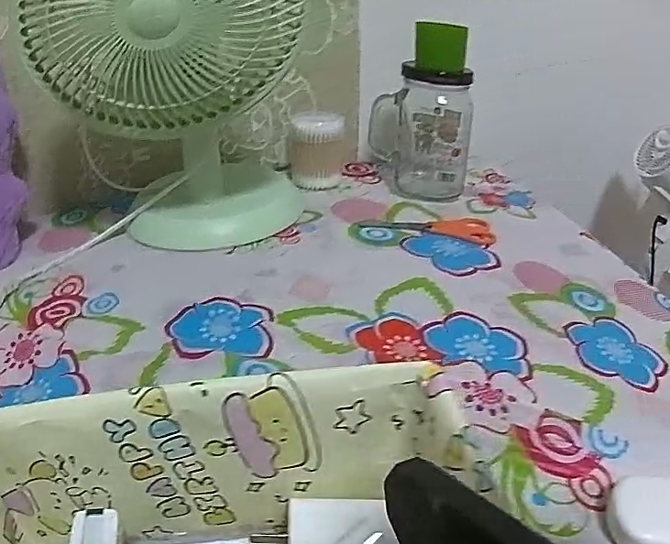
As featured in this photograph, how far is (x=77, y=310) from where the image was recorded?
40.8 centimetres

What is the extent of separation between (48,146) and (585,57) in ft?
2.35

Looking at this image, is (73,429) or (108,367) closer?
(73,429)

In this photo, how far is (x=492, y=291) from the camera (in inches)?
17.32

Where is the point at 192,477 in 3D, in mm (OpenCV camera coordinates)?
(-55, 78, 202)

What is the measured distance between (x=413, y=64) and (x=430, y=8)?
151 mm

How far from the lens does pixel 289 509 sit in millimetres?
205

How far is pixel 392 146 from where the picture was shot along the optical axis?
59.5 cm

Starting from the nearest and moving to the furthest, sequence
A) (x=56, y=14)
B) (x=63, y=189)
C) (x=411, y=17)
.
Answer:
(x=56, y=14) < (x=63, y=189) < (x=411, y=17)

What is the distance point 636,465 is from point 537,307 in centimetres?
16.3

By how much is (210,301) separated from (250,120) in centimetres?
29.2

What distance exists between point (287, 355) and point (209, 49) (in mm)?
221

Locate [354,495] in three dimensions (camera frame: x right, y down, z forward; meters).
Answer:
(0.009, 0.091, 0.219)

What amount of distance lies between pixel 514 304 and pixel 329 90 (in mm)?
355

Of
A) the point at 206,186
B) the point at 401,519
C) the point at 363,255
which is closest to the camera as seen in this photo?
the point at 401,519

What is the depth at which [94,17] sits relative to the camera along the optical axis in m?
0.34

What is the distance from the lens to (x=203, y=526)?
0.698ft

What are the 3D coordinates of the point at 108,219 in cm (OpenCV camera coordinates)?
(-22.9, -6.3, 55.0)

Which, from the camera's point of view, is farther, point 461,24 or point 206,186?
point 461,24

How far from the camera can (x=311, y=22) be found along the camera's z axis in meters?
0.60

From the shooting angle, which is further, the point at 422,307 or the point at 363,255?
the point at 363,255

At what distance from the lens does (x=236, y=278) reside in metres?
0.45

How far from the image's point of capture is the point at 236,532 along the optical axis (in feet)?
0.71
